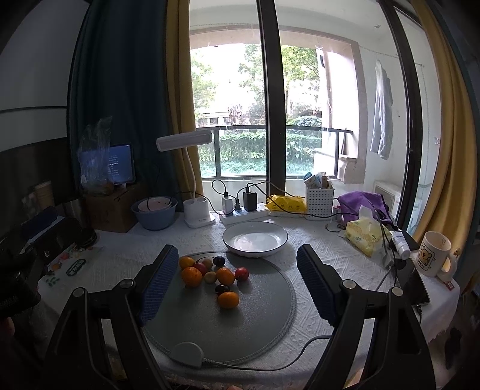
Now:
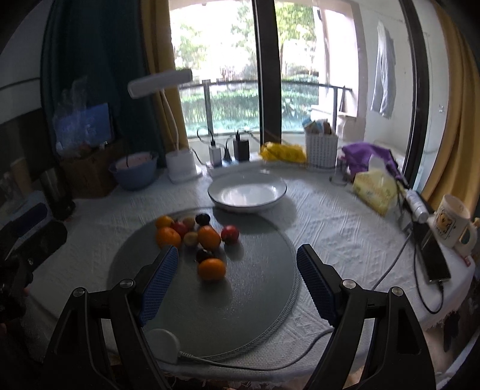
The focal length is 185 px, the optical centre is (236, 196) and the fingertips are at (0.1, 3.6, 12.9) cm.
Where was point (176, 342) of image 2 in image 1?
[201, 351]
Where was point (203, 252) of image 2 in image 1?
[221, 287]
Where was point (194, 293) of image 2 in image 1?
[213, 317]
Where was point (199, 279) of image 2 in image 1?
[218, 306]
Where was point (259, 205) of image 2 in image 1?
[264, 251]
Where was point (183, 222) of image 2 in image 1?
[203, 262]
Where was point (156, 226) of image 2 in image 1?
[180, 264]
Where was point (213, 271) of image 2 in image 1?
[229, 300]
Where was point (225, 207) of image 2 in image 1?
[237, 252]
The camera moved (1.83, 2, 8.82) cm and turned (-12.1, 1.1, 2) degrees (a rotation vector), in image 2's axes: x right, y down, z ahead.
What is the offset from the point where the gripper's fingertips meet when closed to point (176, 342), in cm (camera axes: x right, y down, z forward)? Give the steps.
In image 1: (201, 351)
Lens distortion: too large to triangulate
Estimated depth: about 15.2 cm
Right of the camera: about -6.9 cm
Down from the camera: about 16.5 cm
Offset = (right, down, depth) - fingertips = (-6.9, 16.5, 15.2) - (0.1, 3.6, 12.9) = (-7.0, 12.9, 2.3) cm
Between the fingers? no
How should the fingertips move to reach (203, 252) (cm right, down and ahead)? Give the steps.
In image 1: (221, 287)
Lens distortion: small
Corrected for the turn = (221, 287) rotated by (12.1, -1.1, -2) degrees = (221, 243)
Shift in x = 221 - 203 = 18 px
Pixels from centre = 221 - 236 = -15 px
Depth = (focal length * move right - pixels from centre * move ahead) / shift = (185 * 1.83 - (-15) * 8.82) / 18 = (338.55 - (-132.3)) / 18 = 470.85 / 18 = 26.2 cm
Right of the camera: about -4.9 cm
Down from the camera: about 8.3 cm
Offset = (right, down, depth) - fingertips = (-4.9, 8.3, 26.2) - (0.1, 3.6, 12.9) = (-5.0, 4.7, 13.3) cm
Between the fingers? no
